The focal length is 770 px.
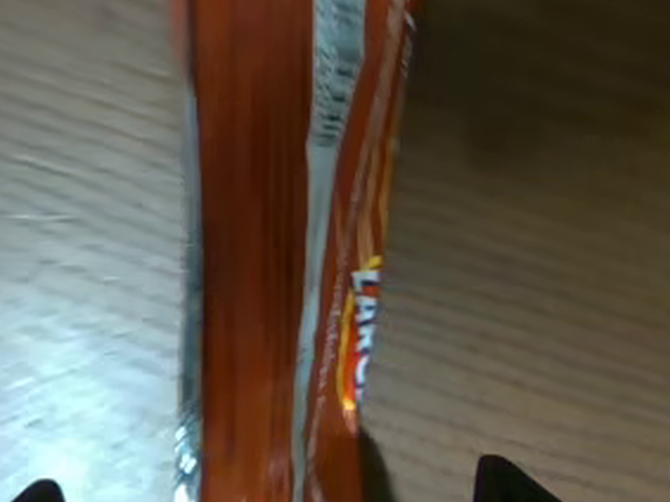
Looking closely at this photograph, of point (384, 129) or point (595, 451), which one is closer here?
point (384, 129)

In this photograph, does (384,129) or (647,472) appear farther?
(647,472)

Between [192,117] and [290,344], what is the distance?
0.146 ft

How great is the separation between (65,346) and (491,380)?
3.22 inches

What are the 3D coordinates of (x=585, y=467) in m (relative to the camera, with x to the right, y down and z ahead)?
(0.049, 0.043, 0.157)

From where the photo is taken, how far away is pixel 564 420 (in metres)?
0.155

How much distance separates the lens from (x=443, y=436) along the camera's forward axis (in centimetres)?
15.3

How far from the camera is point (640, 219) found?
0.148m

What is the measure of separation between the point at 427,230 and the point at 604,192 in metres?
0.033

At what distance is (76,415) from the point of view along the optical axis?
144 millimetres

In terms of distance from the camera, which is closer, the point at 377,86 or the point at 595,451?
the point at 377,86

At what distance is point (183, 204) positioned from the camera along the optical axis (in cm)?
13.8

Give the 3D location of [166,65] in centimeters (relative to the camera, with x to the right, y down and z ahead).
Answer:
(-3.0, -3.3, 13.3)

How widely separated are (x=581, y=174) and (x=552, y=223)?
0.010m

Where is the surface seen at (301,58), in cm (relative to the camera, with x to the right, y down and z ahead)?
(-0.6, -3.2, 12.9)

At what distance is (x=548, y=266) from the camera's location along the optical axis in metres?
0.148

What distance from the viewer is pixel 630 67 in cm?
14.2

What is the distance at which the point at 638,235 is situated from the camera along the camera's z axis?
149mm

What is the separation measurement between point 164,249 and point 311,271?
28 millimetres

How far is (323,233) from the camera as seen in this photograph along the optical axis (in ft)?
0.445

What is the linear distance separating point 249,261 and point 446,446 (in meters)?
0.055
